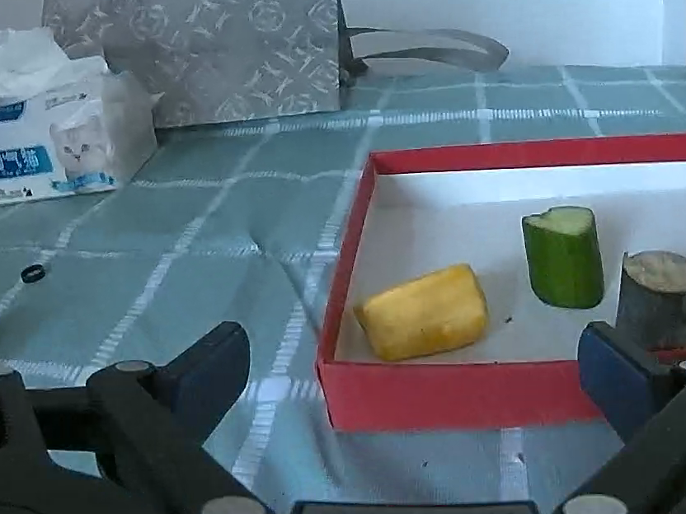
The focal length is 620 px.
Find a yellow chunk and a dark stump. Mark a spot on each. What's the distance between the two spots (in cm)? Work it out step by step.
Yellow chunk: pixel (424, 313), depth ~ 23.4 cm
Dark stump: pixel (661, 299), depth ~ 21.5 cm
Difference across the image ~ 8.8 cm
Depth difference = 23.4 - 21.5 = 1.9 cm
Distance = sqrt(difference across the image**2 + depth difference**2) = sqrt(8.8**2 + 1.9**2) = 9.0 cm
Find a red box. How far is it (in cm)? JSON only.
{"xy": [447, 398], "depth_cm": 19.3}
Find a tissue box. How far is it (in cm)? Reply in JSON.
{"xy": [51, 138], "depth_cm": 39.4}
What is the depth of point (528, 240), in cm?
26.2
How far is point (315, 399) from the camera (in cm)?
22.3
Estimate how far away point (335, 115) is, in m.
0.527
